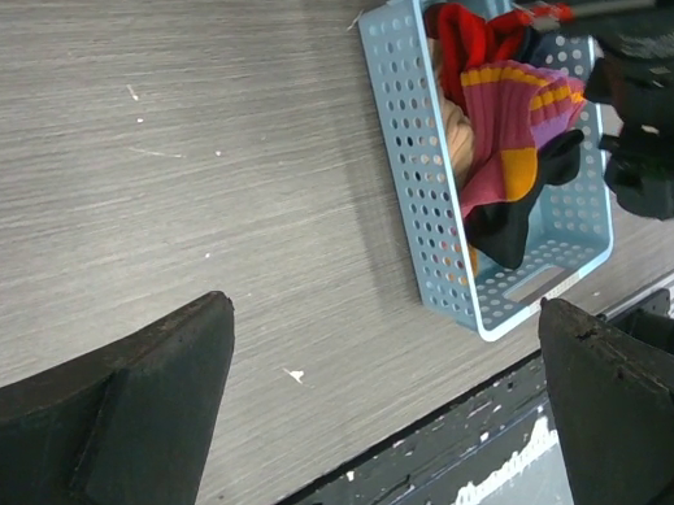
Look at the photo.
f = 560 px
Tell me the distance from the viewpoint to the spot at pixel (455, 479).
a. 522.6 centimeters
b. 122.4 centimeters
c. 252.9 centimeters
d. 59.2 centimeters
d
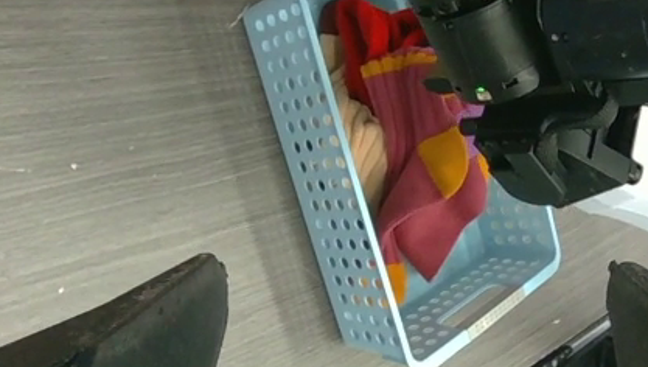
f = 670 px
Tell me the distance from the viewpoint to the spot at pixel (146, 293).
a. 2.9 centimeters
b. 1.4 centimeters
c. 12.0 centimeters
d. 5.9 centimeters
c
